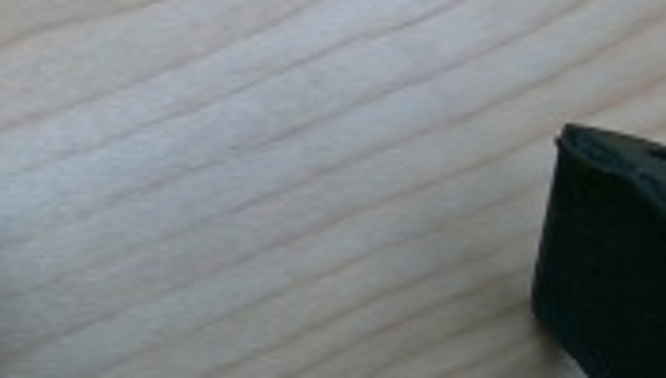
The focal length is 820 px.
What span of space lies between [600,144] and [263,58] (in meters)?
0.05

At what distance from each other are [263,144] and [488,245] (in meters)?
0.03

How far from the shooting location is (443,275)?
109 millimetres

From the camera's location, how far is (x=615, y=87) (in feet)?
0.41

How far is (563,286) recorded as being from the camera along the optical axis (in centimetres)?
9.5

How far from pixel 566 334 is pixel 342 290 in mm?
26

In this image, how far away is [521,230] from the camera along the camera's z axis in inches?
4.46

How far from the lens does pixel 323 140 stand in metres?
0.11

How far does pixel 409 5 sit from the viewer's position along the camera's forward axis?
126 millimetres

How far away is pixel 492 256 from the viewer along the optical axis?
111mm

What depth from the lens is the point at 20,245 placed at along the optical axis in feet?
0.32

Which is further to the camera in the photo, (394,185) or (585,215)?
(394,185)

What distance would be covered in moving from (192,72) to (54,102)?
0.02 m

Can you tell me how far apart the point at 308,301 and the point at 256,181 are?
0.02 meters

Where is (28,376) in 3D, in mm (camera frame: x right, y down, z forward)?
(-36, 22, 92)

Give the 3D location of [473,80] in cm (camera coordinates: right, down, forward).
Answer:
(1.9, -1.6, 12.2)

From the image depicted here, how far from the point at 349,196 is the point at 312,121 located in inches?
0.48

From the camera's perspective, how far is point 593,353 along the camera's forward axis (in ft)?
0.30

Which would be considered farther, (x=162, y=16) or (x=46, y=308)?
(x=162, y=16)

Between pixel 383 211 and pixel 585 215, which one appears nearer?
pixel 585 215

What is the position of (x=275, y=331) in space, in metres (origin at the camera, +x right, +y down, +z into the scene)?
(-0.007, 0.018, 0.101)
